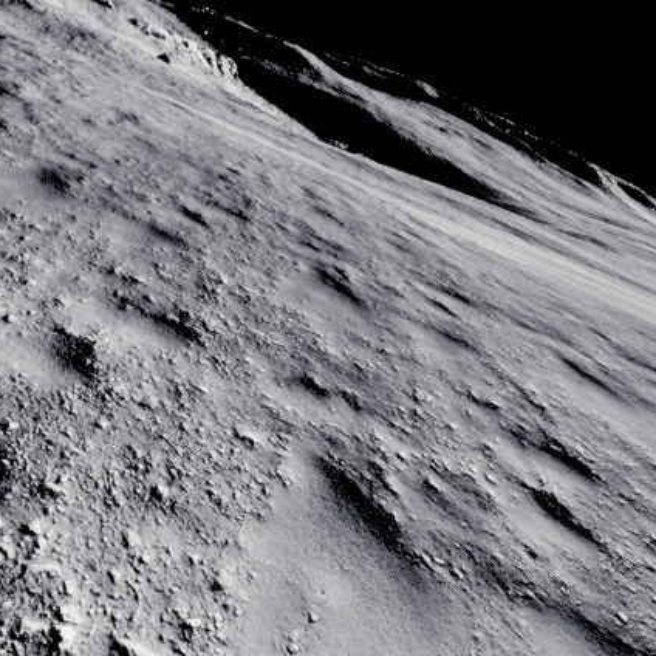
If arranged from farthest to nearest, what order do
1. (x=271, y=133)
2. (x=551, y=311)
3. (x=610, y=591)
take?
(x=271, y=133) > (x=551, y=311) > (x=610, y=591)

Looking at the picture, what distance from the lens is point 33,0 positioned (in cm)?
6109

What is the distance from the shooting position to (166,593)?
2377mm

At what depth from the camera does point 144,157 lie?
898 cm

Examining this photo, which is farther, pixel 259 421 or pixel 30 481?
pixel 259 421

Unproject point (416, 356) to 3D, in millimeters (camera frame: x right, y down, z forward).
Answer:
(1041, 323, 6052)

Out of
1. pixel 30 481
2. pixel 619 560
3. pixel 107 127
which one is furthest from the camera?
pixel 107 127

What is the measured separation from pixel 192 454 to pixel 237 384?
97cm

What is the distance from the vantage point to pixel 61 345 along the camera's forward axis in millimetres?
3600

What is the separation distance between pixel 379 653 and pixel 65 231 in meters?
4.90

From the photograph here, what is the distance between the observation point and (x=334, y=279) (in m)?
7.28

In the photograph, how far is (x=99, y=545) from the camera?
2.43m

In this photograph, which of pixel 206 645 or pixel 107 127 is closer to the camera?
pixel 206 645

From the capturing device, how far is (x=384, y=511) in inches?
139

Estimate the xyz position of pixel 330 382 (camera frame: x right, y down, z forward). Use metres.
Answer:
(0.01, 0.51, 4.76)

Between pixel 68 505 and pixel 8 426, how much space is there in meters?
0.67

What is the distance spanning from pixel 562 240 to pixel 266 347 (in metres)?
59.3

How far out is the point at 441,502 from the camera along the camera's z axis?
12.8 feet

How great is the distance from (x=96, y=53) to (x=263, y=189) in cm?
5326

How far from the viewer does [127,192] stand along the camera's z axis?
6989 millimetres

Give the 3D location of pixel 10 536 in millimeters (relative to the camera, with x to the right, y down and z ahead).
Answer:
(-1495, 972, 2273)

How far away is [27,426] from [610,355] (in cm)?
960

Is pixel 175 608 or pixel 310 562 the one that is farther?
pixel 310 562
